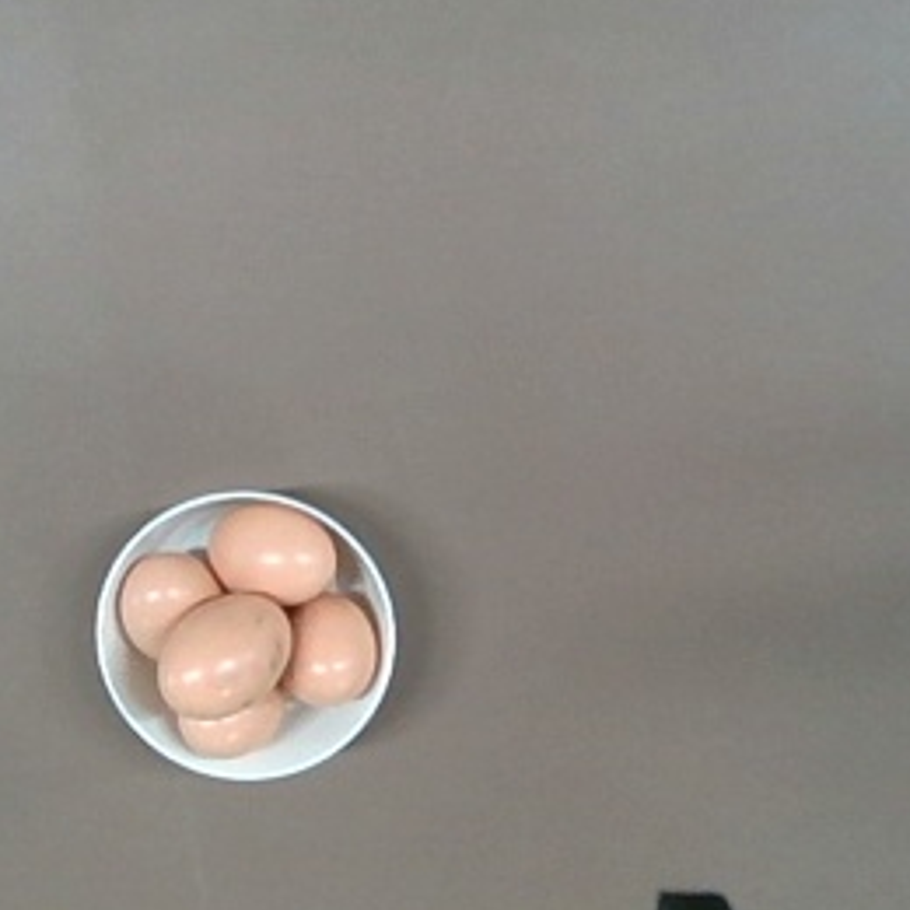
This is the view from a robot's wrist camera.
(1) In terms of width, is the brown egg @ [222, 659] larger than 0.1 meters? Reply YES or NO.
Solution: NO
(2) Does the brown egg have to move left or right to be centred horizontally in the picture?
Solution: right
